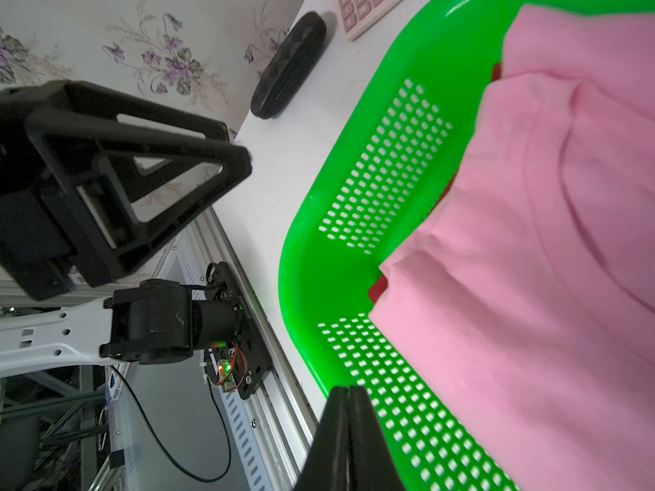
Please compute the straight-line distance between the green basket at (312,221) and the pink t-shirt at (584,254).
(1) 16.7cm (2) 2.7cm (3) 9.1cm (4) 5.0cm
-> 1
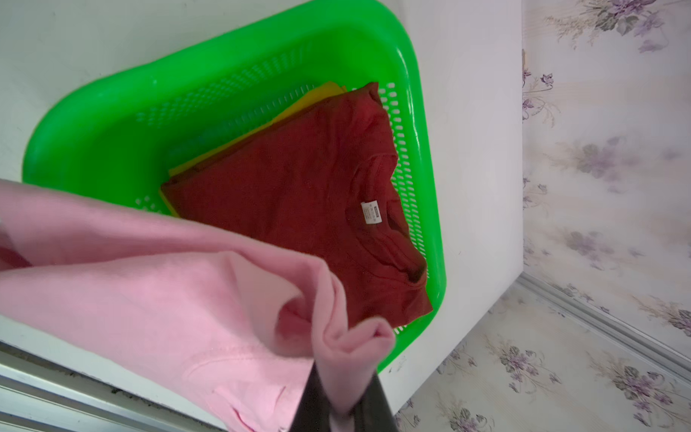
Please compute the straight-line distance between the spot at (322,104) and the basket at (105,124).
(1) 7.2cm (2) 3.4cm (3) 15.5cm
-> 3
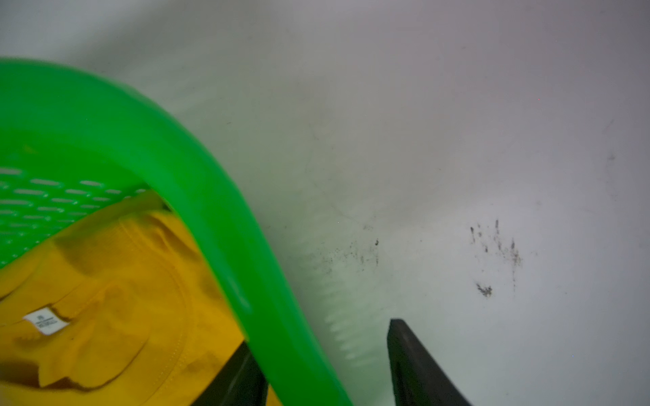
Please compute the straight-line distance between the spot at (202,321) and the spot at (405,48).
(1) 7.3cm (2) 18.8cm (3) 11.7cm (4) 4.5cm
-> 2
